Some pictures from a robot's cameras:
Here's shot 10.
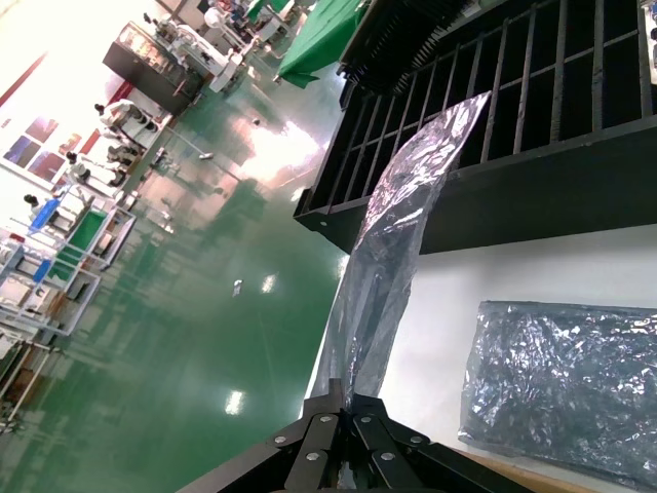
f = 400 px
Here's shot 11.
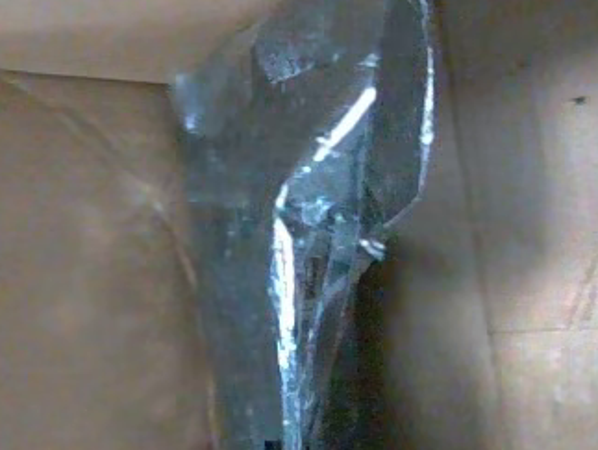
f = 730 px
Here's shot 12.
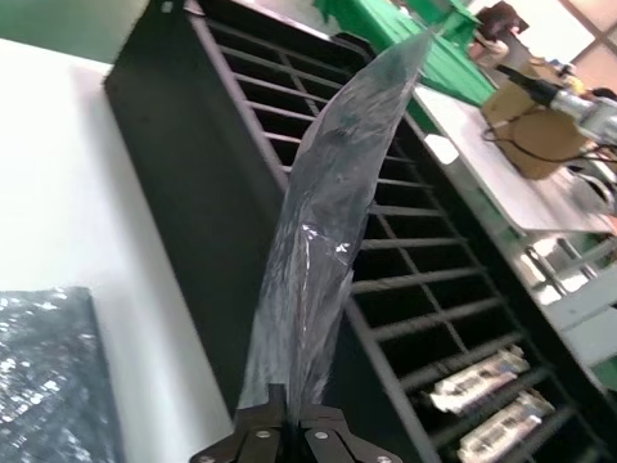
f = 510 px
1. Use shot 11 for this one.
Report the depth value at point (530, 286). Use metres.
0.22m.
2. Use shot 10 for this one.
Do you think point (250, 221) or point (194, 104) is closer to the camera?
Point (250, 221).
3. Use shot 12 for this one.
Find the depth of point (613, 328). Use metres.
1.79m.
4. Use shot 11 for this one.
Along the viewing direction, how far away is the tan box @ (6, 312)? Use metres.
0.24m.
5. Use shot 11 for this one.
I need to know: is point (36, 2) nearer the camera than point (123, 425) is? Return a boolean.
True
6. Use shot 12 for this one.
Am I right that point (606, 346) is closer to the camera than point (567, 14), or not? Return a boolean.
True
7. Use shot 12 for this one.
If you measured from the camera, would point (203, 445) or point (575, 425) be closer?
Point (203, 445).
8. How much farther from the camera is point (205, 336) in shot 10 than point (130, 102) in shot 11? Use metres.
2.66m.
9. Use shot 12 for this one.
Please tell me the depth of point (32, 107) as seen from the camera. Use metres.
0.44m.
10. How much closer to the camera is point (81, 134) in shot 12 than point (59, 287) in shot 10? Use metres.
4.92m.
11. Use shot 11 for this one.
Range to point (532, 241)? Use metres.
0.22m.
